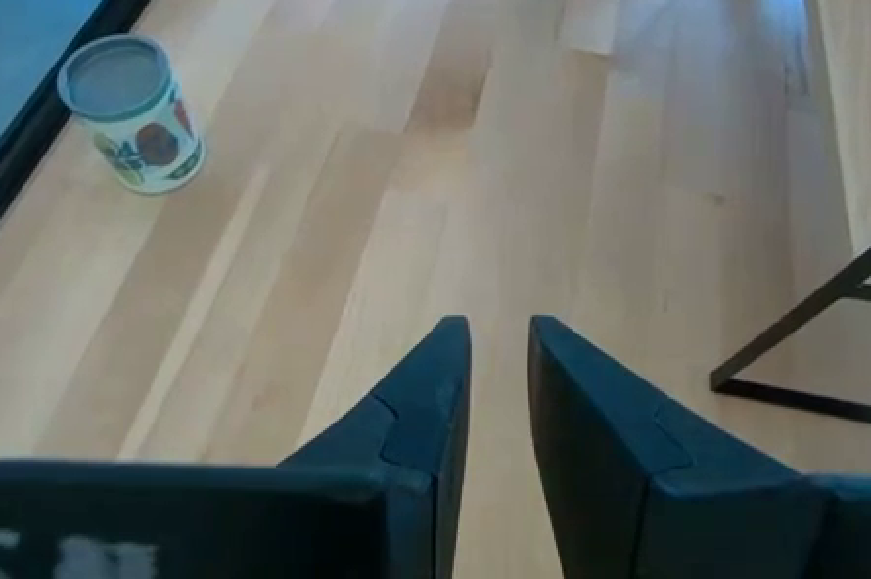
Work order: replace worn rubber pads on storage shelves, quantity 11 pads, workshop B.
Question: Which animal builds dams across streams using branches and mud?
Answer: Beavers build dams across streams with branches and mud.

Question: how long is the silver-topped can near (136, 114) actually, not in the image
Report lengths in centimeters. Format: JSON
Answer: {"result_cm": 10.1}

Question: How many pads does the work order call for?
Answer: 11 pads

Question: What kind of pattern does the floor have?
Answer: It has a wood-grain pattern of long planks in lighter and darker tan shades.

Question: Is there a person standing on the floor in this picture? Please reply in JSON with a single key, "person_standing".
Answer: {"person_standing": false}

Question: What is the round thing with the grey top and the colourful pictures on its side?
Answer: It is a cylindrical container with a grey lid.

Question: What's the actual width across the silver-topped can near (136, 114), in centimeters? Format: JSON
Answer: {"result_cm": 6.3}

